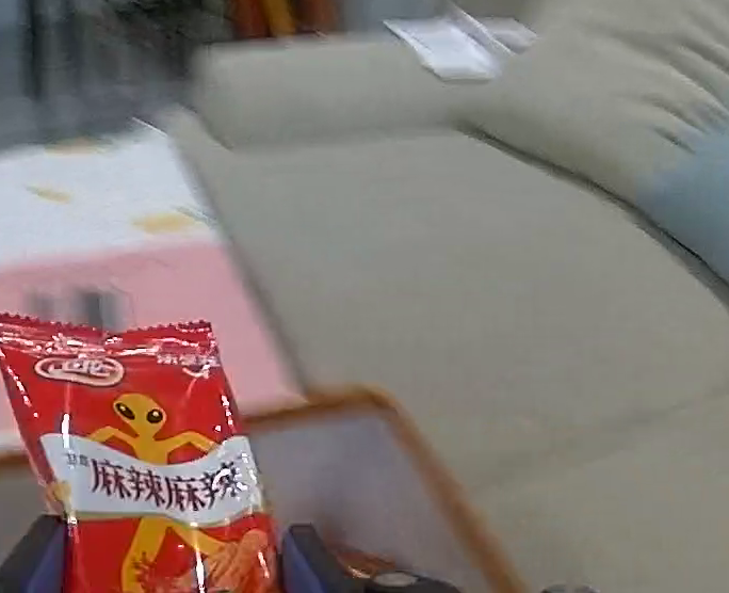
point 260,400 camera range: 0.56 m
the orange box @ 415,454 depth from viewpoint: 0.35 m
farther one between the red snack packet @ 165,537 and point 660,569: point 660,569
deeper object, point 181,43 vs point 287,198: point 181,43
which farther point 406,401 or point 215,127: point 215,127
